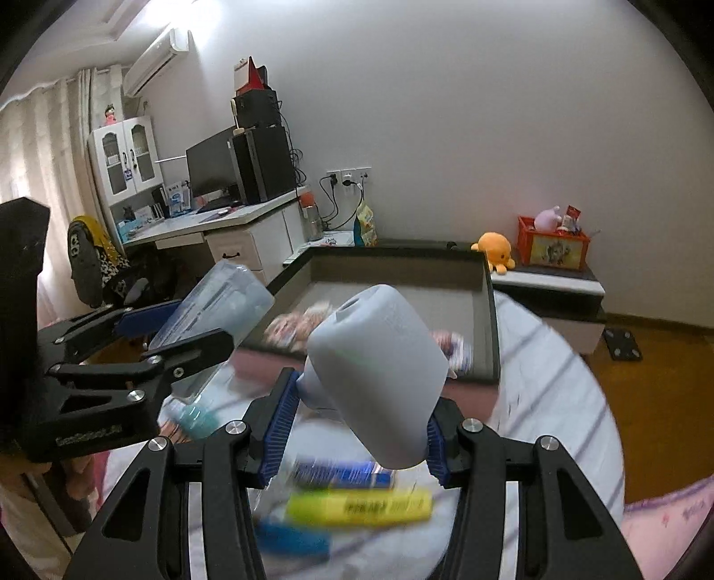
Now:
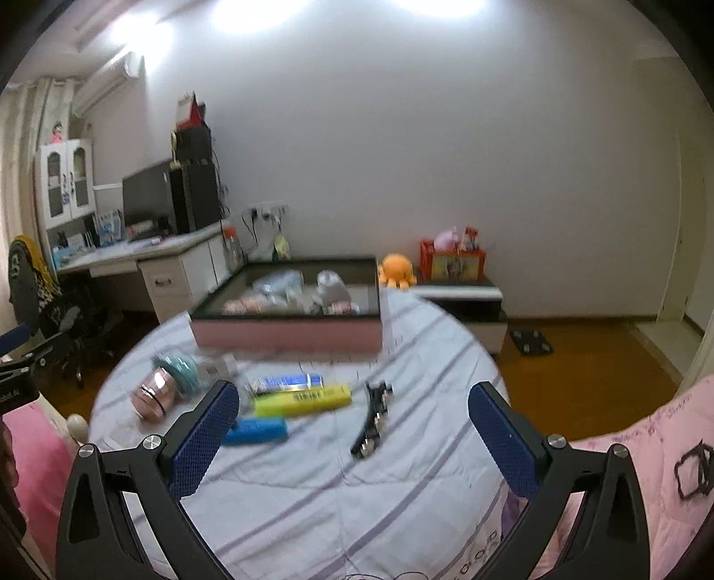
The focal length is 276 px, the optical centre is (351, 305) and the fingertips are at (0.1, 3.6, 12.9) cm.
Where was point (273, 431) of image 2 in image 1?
[309, 547]
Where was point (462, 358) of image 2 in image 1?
[593, 443]
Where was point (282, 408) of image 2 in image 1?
[326, 521]
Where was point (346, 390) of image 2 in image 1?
[426, 502]
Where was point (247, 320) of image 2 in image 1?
[296, 357]
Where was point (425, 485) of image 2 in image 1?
out of view
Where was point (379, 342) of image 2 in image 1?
[489, 407]
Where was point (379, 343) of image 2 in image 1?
[488, 409]
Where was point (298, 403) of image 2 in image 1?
[350, 518]
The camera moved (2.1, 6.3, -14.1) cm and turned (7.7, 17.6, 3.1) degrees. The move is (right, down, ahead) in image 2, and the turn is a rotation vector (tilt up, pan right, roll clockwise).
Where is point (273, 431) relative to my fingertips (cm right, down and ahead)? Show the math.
Match in image 1: (309, 547)
Lens distortion: too large to triangulate
Depth by eye ≈ 23.1 cm
Right of the camera ≈ -7.3 cm
Down from the camera ≈ 11.7 cm
From the fingertips = (right, down, depth) - fingertips = (-7.3, 11.7, 23.1) - (0.1, 3.6, 12.9) = (-7.4, 8.1, 10.2) cm
If I closed now, would that point be between the fingertips? no
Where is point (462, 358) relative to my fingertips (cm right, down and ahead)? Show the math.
Match in image 1: (593, 443)
Lens distortion: too large to triangulate
Depth by eye ≈ 32.6 cm
Right of the camera ≈ 14.2 cm
Down from the camera ≈ 6.6 cm
From the fingertips = (right, down, depth) - fingertips = (14.2, 6.6, 32.6) - (0.1, 3.6, 12.9) = (14.1, 3.0, 19.7) cm
If I closed now, would that point be between the fingertips? no
